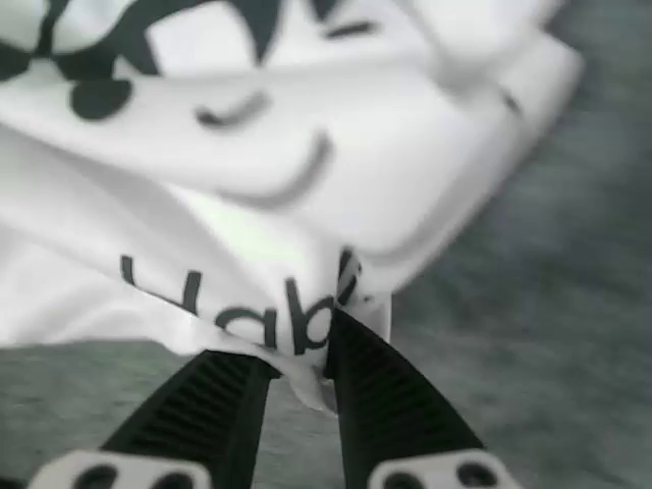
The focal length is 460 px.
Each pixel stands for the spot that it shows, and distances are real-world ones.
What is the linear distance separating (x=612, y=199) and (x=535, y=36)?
0.050 meters

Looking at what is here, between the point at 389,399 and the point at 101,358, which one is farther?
the point at 101,358

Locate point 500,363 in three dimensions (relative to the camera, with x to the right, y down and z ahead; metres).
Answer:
(0.056, 0.040, 0.157)

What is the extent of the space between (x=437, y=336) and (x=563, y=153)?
69 mm

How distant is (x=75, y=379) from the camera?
7.05 inches

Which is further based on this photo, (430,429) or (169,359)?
(169,359)

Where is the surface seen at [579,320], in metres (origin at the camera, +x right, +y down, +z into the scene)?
(0.077, 0.024, 0.146)

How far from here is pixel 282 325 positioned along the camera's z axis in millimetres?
120

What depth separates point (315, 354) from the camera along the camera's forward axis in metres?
0.122

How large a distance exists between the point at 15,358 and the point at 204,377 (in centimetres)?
12.3

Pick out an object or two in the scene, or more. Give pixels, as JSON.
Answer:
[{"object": "white shirt", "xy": [306, 153]}]

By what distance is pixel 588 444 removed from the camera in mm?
175

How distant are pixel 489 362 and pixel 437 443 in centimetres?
8.3

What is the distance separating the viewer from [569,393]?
0.533 ft

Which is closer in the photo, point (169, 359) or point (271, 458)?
point (169, 359)

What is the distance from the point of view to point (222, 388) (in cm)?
9.6

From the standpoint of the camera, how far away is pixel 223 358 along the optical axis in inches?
4.16

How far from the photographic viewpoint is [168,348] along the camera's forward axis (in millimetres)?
166
